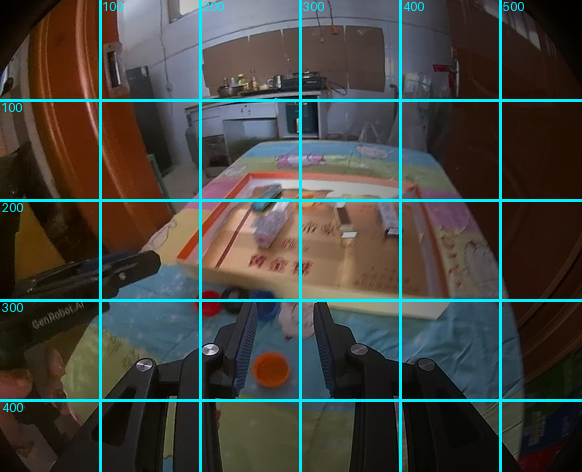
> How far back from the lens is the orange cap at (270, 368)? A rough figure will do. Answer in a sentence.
The photo places the orange cap at (270, 368) at a depth of 17 cm.
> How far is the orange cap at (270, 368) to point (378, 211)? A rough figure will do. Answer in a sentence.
The straight-line distance between the orange cap at (270, 368) and point (378, 211) is 26 cm.
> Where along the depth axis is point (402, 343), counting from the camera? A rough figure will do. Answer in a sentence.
From where the picture was taken, point (402, 343) is about 17 cm away.
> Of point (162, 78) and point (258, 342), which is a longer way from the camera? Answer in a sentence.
Ranking point (162, 78) and point (258, 342) by depth, the farther comes out as point (162, 78).
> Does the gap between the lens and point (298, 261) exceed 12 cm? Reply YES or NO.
YES
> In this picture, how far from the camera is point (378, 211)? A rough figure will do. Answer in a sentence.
The camera depth at point (378, 211) is 31 cm.
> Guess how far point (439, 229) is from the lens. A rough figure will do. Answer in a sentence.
The z-distance from the camera to point (439, 229) is 28 cm.
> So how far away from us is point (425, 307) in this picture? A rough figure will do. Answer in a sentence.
The camera depth at point (425, 307) is 17 cm.
